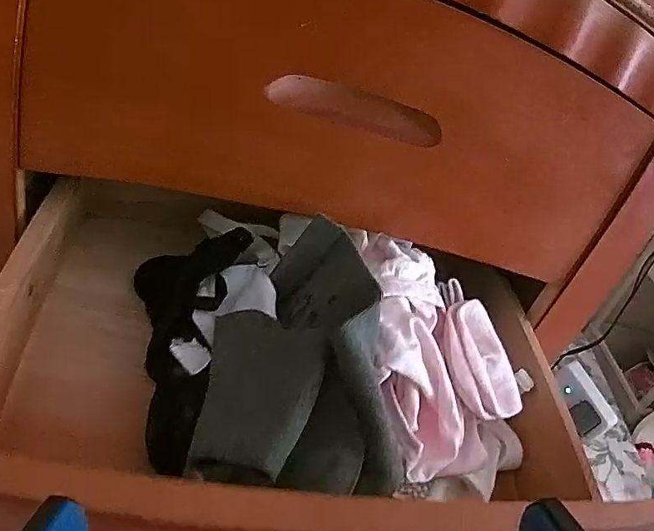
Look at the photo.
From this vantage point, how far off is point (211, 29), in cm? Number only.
23.6
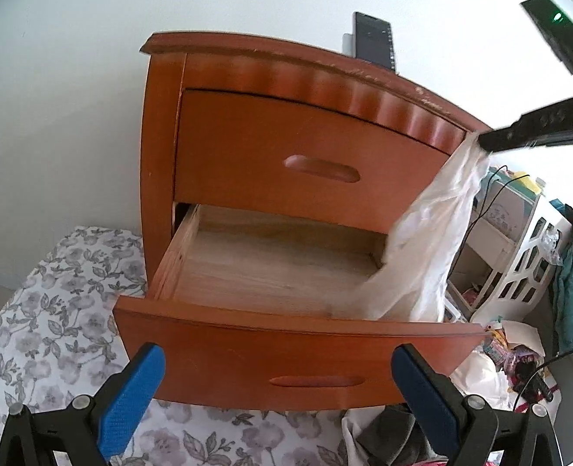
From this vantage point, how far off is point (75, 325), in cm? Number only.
38.7
